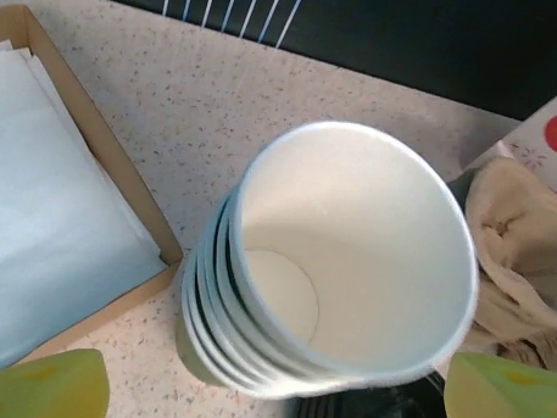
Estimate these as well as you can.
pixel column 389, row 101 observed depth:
19.0 inches
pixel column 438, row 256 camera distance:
7.2 inches
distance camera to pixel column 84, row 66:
14.8 inches
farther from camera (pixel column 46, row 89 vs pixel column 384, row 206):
Pixel column 46, row 89
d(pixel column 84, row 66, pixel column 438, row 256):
12.6 inches
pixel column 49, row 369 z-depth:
3.1 inches
